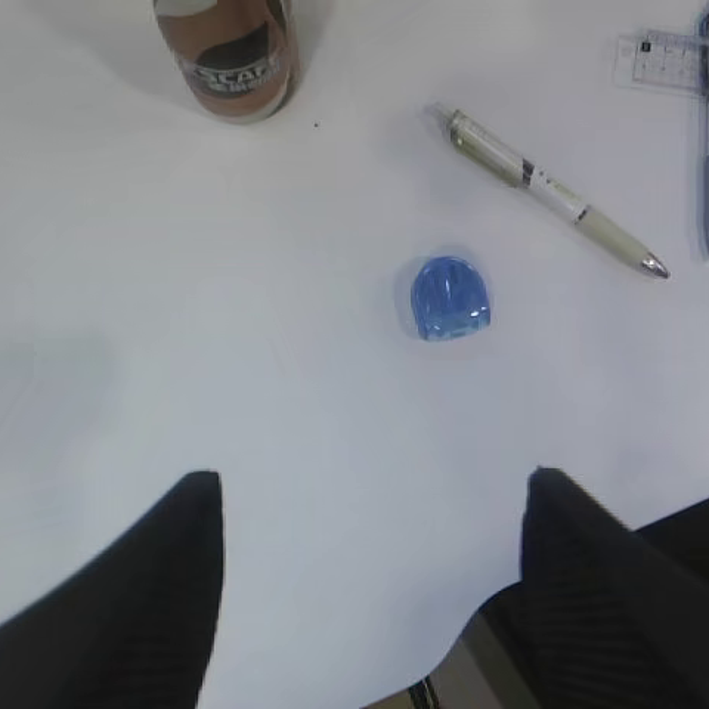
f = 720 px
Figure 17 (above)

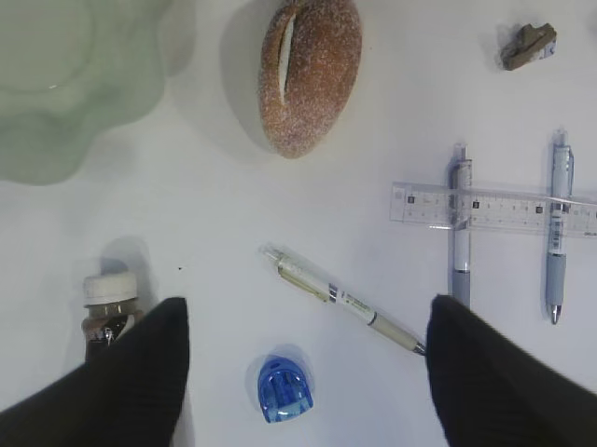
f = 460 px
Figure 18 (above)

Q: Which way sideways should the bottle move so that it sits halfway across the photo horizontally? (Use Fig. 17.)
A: right
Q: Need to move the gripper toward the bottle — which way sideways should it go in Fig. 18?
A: left
